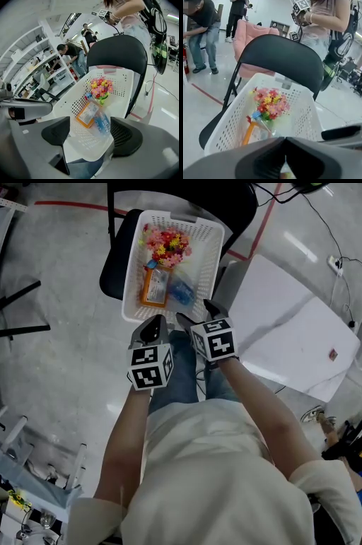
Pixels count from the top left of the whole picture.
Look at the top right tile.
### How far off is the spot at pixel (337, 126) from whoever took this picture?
about 104.5 centimetres

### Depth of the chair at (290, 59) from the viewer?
about 40.6 centimetres

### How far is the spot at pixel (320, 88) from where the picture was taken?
about 37.8 centimetres

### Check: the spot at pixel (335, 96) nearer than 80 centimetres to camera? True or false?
false

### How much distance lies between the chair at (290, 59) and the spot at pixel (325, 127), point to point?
about 109.1 centimetres

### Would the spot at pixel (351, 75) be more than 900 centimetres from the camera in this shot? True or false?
false

